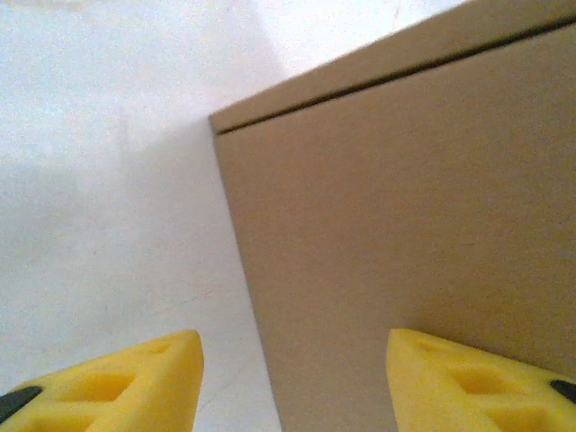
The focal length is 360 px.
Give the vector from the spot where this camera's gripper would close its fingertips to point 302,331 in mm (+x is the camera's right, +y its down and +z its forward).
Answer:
(4, 10, 42)

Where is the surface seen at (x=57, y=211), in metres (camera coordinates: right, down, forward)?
(-0.078, -0.001, 0.118)

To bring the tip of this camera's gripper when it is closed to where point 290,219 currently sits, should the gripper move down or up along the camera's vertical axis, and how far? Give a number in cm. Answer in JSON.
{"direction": "up", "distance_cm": 3.4}

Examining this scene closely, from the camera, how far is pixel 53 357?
119mm

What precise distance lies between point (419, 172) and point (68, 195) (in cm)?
11.2

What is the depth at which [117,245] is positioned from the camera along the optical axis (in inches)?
5.09

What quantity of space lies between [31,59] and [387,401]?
0.510 feet

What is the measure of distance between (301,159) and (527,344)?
73 millimetres

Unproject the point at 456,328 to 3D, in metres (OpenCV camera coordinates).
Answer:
(0.040, 0.027, 0.083)

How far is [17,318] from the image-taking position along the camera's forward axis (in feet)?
0.370

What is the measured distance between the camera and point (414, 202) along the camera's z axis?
0.083 m

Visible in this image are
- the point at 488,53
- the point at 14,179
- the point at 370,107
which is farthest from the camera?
the point at 14,179

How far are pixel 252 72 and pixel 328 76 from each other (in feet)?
0.251

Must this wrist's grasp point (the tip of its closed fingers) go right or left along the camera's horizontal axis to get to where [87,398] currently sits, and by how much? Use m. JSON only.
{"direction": "left", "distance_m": 0.040}

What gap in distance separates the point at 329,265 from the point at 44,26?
12.0 centimetres

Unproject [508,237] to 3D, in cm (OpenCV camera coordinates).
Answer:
(4.3, 0.4, 6.9)

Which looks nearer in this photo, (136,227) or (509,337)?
(509,337)

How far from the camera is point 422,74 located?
74 millimetres

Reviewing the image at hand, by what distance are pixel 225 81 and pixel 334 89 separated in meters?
0.075

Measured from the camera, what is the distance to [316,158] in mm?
104

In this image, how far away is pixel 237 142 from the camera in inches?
5.35

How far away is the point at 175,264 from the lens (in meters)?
0.143

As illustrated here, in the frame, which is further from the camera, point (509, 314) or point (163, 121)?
point (163, 121)

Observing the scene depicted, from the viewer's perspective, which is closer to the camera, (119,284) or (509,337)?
(509,337)

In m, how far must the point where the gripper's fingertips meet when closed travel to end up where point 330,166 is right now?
0.050

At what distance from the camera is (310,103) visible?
101 millimetres

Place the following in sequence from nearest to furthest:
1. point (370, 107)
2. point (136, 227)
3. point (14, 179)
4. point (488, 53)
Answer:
1. point (488, 53)
2. point (370, 107)
3. point (14, 179)
4. point (136, 227)
